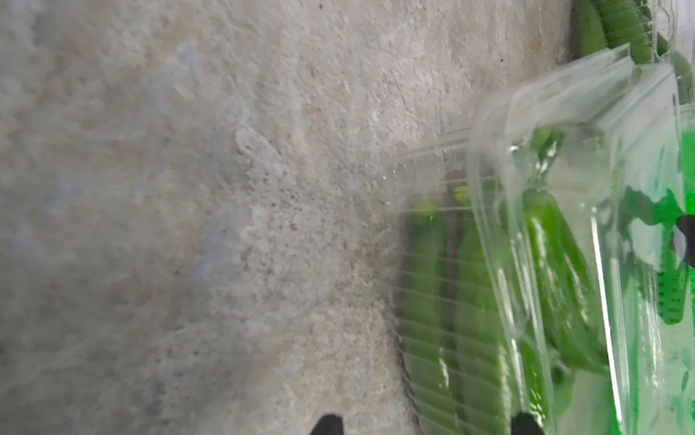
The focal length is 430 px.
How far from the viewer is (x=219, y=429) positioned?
0.359ft

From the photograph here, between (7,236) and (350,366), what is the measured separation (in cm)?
8.6

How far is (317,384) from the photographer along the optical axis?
0.417 ft

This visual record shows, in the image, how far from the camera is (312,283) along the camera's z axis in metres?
0.12

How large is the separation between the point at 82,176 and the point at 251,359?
0.174 ft

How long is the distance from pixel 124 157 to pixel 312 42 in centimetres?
5.6

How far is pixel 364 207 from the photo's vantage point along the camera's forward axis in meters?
0.14

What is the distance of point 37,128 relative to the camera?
0.09 meters

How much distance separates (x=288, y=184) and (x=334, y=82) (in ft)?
0.11

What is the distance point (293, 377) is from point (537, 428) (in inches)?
2.53

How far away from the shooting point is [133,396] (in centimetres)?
9.8

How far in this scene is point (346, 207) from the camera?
0.433 feet

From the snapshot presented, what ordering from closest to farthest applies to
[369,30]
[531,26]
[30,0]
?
[30,0]
[369,30]
[531,26]

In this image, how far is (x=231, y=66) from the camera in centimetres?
10.8

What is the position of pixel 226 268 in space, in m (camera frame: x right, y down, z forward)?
(-0.027, 0.011, 0.109)

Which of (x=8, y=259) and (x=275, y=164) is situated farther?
(x=275, y=164)

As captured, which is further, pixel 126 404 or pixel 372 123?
pixel 372 123

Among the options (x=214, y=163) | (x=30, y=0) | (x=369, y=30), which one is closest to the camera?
(x=30, y=0)

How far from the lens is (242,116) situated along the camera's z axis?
11.0cm

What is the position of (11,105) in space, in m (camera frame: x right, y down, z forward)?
(-0.056, -0.018, 0.084)

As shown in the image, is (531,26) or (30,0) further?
(531,26)

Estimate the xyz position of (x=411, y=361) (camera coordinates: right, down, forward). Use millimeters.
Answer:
(23, 45, 145)

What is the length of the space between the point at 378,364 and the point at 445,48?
11.3 cm
